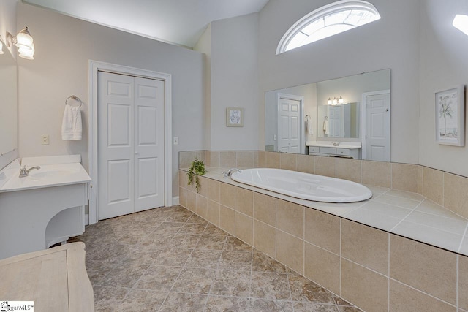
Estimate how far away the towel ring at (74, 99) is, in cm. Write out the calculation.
Edges: (65, 100), (83, 103)
Actual size: about 21.4 cm
Apparent size = sqrt((83 - 65)^2 + (103 - 100)^2) = 18 px
Focal length: about 220 px
Depth = focal length * actual size / apparent size = 220 * 21.4 / 18 = 261.6 cm
